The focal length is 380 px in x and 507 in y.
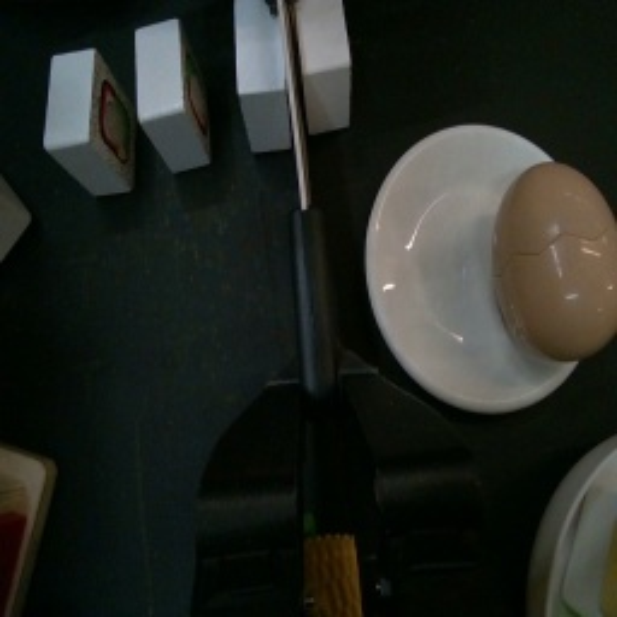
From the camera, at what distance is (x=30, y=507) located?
164 millimetres

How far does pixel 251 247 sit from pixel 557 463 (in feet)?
0.50

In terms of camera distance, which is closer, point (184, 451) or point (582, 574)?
point (582, 574)

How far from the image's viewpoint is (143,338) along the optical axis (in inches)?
7.16

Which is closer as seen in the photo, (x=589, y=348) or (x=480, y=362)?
(x=589, y=348)

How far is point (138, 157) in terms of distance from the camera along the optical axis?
0.20 meters

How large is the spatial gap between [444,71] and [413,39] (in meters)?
0.02

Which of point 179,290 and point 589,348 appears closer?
point 589,348

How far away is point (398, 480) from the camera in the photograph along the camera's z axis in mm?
73

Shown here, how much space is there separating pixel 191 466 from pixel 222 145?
0.12 metres

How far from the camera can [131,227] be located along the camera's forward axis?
0.19 meters

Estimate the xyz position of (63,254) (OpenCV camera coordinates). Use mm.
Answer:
(-127, -22, 193)

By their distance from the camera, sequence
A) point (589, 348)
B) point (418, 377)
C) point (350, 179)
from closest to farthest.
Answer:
point (589, 348) → point (418, 377) → point (350, 179)

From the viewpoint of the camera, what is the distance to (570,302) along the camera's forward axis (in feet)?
0.43

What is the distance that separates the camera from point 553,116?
0.18m

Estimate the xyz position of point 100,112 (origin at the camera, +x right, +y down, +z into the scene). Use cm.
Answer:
(-9.6, -6.8, 17.2)

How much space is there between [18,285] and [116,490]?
0.10 m

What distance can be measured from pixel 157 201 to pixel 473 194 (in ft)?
0.51

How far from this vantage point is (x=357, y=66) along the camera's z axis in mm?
195

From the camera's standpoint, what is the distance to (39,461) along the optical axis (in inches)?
6.69

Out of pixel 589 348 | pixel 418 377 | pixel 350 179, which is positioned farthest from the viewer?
pixel 350 179

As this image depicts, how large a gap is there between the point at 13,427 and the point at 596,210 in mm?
259

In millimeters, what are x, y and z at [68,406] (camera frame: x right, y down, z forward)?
(-116, 34, 180)
